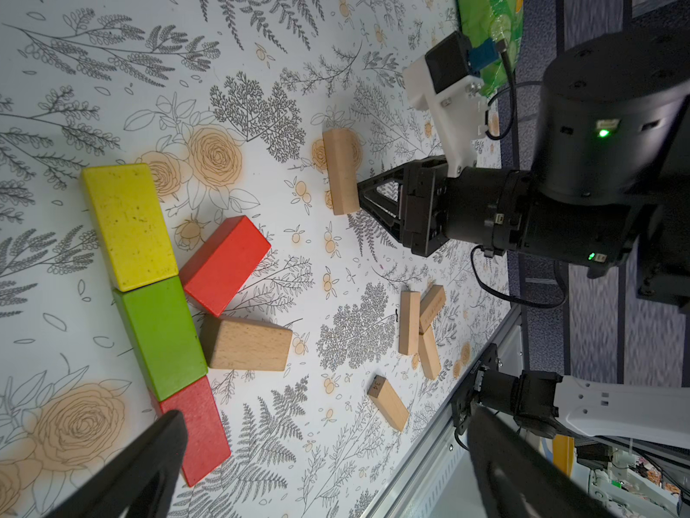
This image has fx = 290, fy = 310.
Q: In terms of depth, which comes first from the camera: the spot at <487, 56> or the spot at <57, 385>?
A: The spot at <57, 385> is the nearer one.
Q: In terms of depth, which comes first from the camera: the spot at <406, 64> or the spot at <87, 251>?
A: The spot at <87, 251> is the nearer one.
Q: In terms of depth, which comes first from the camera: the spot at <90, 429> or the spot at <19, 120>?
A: The spot at <19, 120> is the nearer one.
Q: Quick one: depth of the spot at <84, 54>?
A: Roughly 14.7 centimeters from the viewpoint.
